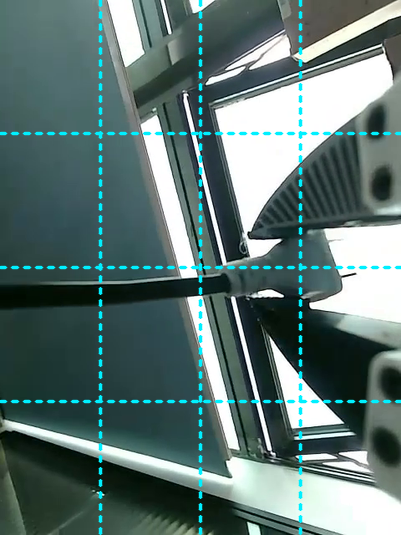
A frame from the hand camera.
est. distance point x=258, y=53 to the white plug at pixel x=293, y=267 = 75.0 centimeters.
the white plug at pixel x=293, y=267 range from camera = 12.6 centimeters.
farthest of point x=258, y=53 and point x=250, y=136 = Point x=250, y=136.
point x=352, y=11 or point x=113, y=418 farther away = Point x=113, y=418.
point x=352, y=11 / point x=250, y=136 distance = 36.6 centimeters.
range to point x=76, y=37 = 76.6 centimeters.
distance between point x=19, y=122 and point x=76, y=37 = 23.9 centimeters.
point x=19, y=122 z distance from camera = 87.4 centimeters.
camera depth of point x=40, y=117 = 84.0 centimeters.
